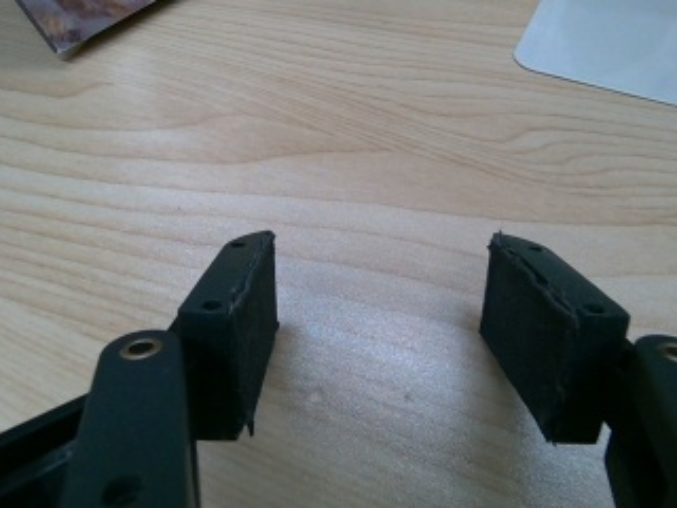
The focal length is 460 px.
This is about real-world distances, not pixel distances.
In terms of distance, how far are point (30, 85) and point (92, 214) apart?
0.254ft

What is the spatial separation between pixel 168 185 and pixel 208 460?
8.1cm

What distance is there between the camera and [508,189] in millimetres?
132

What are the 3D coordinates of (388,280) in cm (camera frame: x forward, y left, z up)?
(11.6, -1.3, -0.7)

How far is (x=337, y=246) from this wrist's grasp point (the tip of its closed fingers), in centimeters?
1.7

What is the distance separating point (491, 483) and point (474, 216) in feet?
0.22

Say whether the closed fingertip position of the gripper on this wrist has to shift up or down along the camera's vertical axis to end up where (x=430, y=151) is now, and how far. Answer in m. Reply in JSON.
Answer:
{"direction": "up", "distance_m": 0.038}

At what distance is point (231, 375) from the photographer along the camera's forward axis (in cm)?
7.1

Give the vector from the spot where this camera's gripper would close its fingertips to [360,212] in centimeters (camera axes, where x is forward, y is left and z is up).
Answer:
(1.7, 0.4, 1.8)

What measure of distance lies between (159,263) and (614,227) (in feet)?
0.40

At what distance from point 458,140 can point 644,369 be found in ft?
0.33

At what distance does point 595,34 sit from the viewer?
17.5cm

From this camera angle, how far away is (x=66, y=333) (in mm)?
111

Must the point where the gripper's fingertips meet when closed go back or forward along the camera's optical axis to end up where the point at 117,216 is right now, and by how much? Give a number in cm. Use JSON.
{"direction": "forward", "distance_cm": 2.0}

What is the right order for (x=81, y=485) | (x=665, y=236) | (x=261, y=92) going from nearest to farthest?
(x=81, y=485) < (x=665, y=236) < (x=261, y=92)

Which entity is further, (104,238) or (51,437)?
(104,238)

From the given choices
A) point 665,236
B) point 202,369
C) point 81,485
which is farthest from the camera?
point 665,236

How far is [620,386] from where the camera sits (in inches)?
2.51

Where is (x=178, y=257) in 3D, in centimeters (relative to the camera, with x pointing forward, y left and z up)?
(12.3, 4.2, -0.1)

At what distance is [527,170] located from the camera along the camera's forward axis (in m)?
0.14

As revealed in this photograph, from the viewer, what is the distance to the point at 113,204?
0.442 feet

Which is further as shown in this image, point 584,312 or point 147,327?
point 147,327

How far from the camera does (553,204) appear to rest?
5.04 inches

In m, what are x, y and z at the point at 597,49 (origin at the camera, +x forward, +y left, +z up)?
(0.169, -0.097, 0.076)

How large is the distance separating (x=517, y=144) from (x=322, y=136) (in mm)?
61

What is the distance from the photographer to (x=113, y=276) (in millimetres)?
120

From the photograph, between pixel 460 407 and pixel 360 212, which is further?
pixel 360 212
